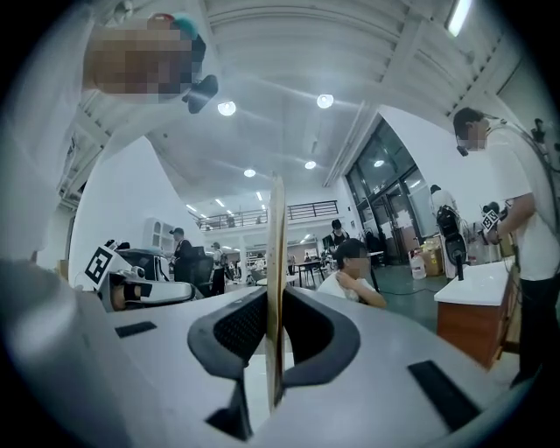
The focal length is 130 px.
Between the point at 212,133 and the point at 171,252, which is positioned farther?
the point at 212,133

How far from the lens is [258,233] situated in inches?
258.95

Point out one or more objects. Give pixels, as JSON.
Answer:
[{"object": "tube", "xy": [276, 254]}]

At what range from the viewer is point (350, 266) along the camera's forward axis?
31.56 inches

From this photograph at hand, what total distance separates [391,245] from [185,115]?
325.80 inches

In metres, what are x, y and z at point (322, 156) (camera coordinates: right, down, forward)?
(1.868, -3.026, 5.389)

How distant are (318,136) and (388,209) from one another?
3.702 meters

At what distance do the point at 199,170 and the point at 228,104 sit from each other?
3.403 m

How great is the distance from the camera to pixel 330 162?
5.694 m

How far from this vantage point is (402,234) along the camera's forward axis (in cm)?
329.6

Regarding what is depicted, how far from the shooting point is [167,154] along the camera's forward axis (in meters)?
4.254

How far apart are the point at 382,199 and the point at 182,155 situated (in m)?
8.045

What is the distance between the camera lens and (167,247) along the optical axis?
2.620m

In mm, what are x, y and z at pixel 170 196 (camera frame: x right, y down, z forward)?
(-3136, -786, 3097)

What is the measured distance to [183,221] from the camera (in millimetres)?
3578

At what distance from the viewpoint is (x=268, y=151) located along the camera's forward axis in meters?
5.059

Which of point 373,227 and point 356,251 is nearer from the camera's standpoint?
point 356,251

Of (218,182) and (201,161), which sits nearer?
(201,161)
